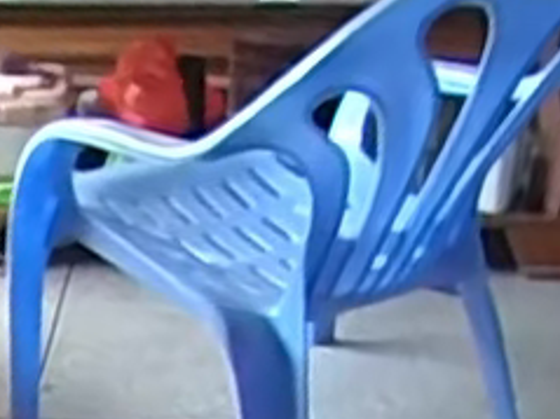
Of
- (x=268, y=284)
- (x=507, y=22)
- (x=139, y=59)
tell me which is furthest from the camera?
(x=139, y=59)

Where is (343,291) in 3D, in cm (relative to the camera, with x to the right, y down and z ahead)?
(7.5, 9.9, 172.7)

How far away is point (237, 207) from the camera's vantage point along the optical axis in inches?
76.36

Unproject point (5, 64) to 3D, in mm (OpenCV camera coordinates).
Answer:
(-496, -264, 2525)

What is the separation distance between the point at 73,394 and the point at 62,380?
0.173 ft

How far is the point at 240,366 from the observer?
162.1 cm

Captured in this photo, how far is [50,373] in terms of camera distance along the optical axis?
2199mm

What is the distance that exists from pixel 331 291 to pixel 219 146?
0.314 m

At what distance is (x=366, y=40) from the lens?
139.3 cm

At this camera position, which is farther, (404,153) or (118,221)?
(118,221)

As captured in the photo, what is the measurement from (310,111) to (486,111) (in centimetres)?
22.7

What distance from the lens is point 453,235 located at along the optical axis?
5.814 ft

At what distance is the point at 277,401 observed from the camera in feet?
5.393

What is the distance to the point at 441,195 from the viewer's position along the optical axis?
169.1 cm

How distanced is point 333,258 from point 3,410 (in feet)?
1.993

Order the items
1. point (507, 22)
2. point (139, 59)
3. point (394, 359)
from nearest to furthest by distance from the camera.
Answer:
1. point (507, 22)
2. point (394, 359)
3. point (139, 59)

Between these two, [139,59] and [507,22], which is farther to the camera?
[139,59]

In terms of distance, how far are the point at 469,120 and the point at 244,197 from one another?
1.477 ft

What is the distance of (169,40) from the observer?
261.8 centimetres

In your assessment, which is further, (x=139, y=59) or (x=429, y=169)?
(x=139, y=59)

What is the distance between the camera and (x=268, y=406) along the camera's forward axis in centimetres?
163.7

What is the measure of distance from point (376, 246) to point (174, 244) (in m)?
0.251

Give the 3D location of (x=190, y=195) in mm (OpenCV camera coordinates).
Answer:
(-121, -19, 1916)
